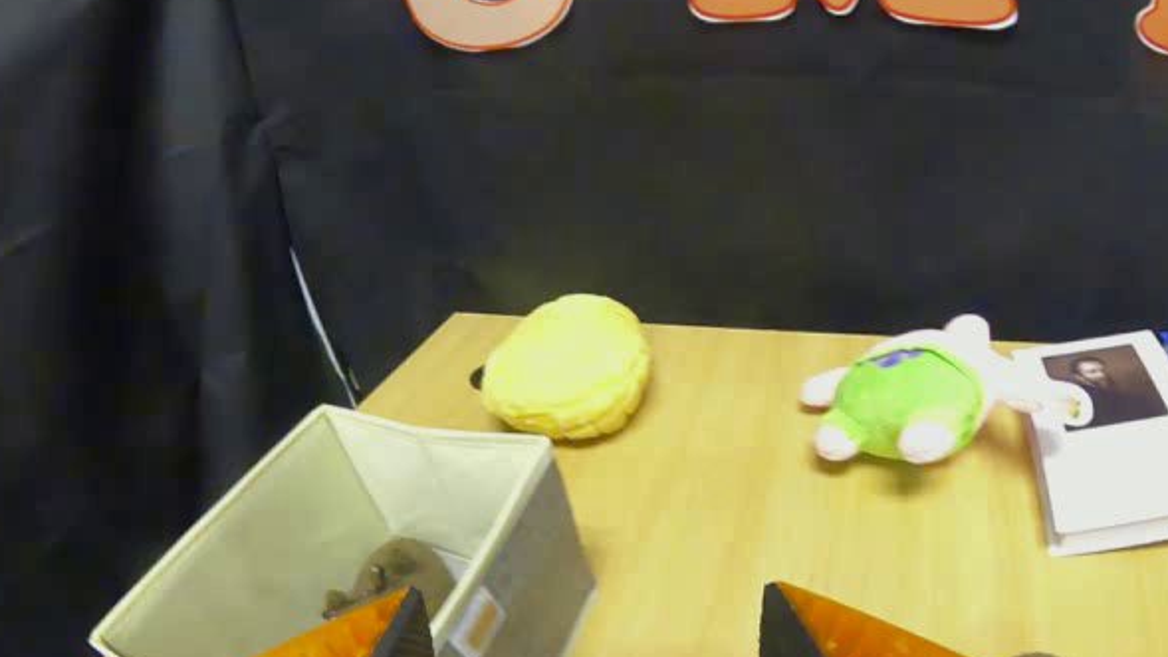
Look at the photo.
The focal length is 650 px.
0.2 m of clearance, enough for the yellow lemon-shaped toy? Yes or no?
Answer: yes
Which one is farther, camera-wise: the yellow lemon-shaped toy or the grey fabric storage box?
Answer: yellow lemon-shaped toy
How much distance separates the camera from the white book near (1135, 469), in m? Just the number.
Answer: 0.359
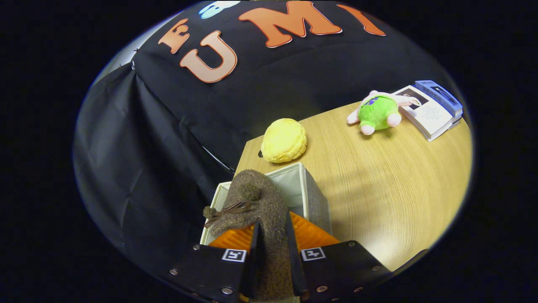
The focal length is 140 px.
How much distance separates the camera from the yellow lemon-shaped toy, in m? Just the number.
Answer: 0.400
